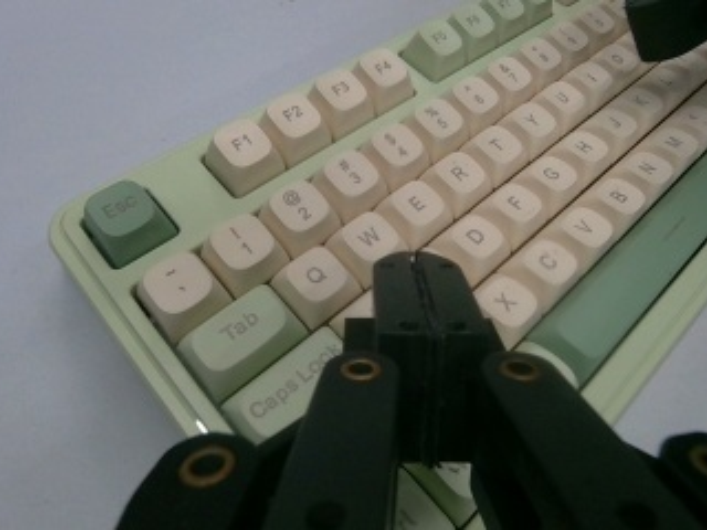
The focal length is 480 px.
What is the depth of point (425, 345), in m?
0.07
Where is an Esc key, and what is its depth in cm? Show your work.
Pixel: (127, 221)
Edges: (106, 191), (147, 252)
Size in pixels = sqrt((147 - 106)^2 + (252 - 191)^2) = 73 px
Real size ≈ 1.9 cm
Depth = focal length * real size / size in pixels = 480 * 1.9 / 73 = 12.5 cm
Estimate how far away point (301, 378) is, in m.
0.11
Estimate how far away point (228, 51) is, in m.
0.22
